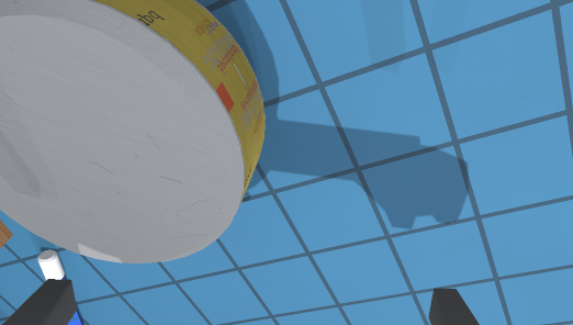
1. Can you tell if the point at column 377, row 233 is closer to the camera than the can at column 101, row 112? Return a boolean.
false
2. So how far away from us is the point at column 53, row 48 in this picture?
roughly 0.104 m
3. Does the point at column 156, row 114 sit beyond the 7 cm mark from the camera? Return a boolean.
true
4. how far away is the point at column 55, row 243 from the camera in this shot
roughly 0.144 m
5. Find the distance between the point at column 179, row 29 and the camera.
roughly 0.110 m
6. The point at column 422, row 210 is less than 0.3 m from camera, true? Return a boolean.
true
